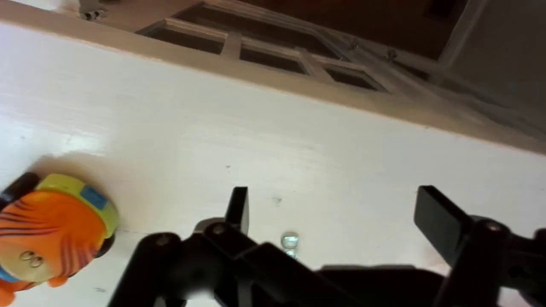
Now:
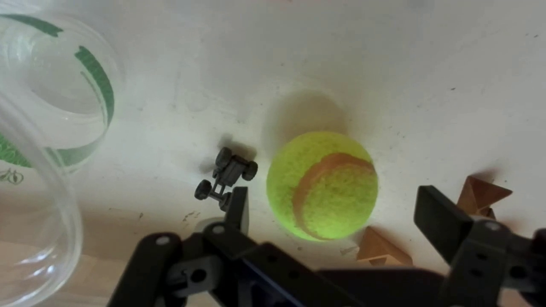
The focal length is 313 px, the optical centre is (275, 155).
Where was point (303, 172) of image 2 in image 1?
out of view
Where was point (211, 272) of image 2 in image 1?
on the gripper
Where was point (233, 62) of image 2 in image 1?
hidden
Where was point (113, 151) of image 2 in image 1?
out of view
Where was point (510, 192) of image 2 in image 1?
out of view
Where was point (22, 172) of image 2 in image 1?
out of view
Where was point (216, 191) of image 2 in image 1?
out of view
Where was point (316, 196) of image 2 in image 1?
out of view
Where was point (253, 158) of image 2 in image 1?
out of view
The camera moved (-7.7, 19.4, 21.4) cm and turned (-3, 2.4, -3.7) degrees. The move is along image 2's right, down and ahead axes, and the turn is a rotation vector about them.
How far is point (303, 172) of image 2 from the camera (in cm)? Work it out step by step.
Match in image 1: out of view, so can't triangulate
Depth ~ 15.6 cm
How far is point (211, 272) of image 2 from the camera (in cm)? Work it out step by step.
Match in image 1: it moves with the camera, so can't triangulate
Depth ~ 11.4 cm
